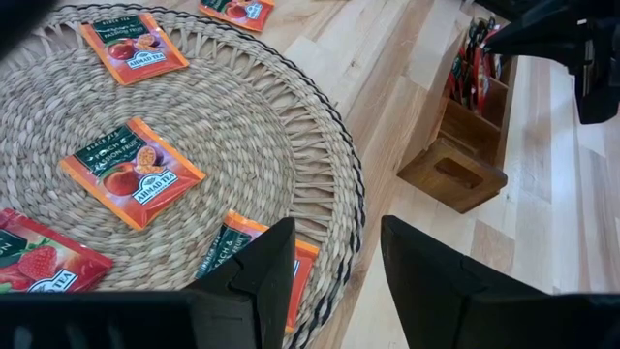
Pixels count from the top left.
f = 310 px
The orange tea sachet at (128, 168) left of the jaws? Yes or no? Answer: Yes
To move the orange tea sachet at (128, 168) onto the spot where the red strawberry sachet at (48, 265) is, which way and how far in camera left/right, up/down and forward/back? Answer: Left 2.5 cm; down 6.0 cm; back 4.0 cm
